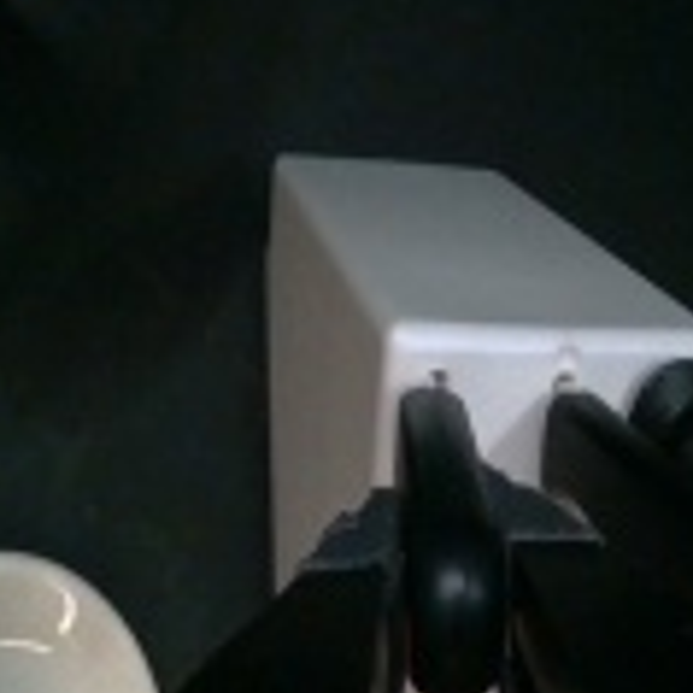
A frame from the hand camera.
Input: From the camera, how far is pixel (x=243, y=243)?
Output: ~31.7 centimetres.
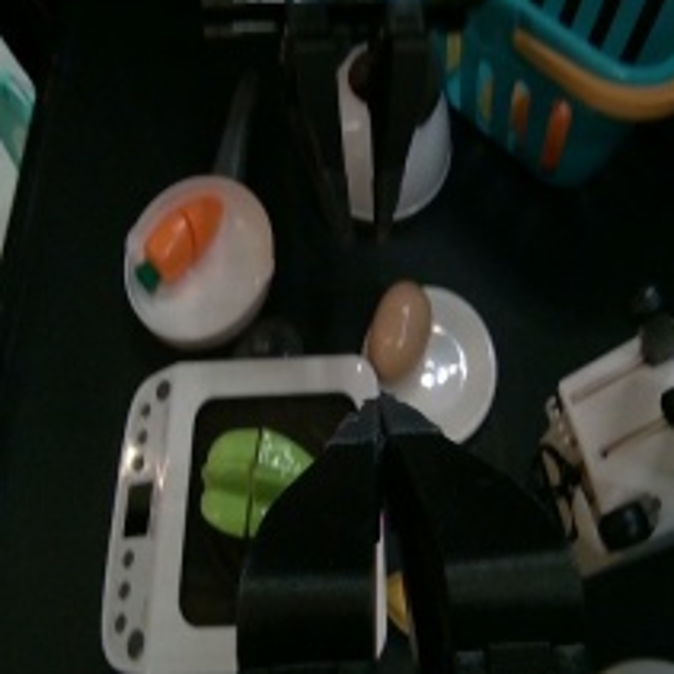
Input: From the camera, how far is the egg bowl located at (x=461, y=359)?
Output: ~37.8 centimetres.
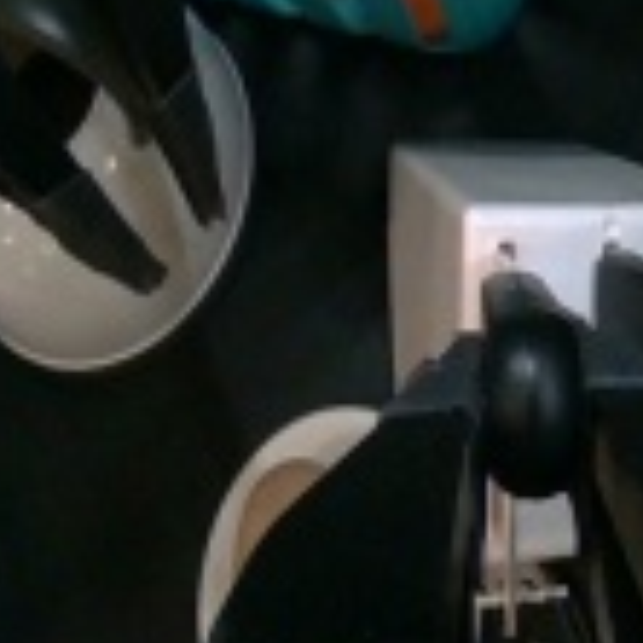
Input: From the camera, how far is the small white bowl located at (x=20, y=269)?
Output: ~34.8 centimetres.
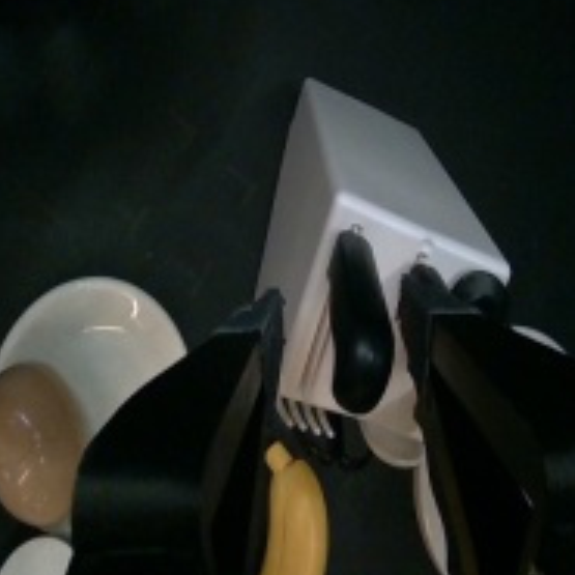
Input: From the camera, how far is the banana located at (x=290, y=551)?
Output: ~25.9 centimetres.
